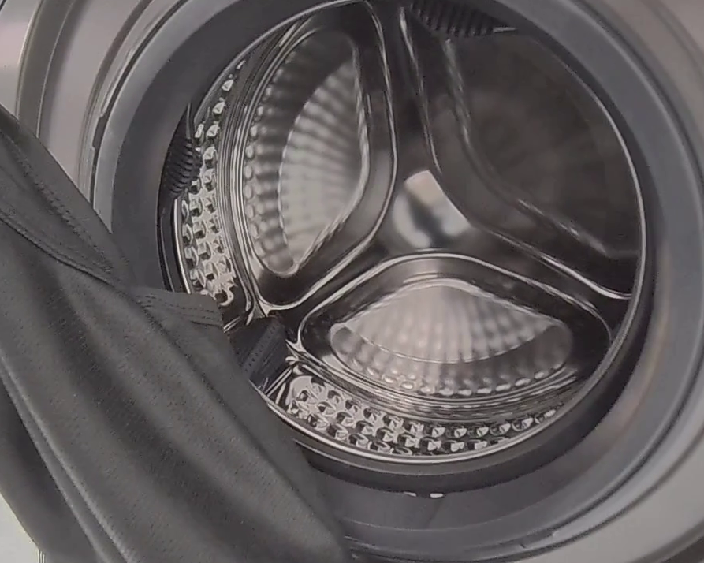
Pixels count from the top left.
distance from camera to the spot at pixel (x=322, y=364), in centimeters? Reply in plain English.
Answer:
Along the camera's viewing axis, the spot at pixel (x=322, y=364) is 54.8 centimeters out.
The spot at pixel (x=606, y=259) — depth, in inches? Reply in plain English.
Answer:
Looking through the camera, the spot at pixel (x=606, y=259) is about 16.5 inches away.
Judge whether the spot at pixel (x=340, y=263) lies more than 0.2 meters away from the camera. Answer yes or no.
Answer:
Yes
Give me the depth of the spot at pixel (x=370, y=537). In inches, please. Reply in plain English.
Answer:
The distance between the lens and the spot at pixel (x=370, y=537) is 8.9 inches.
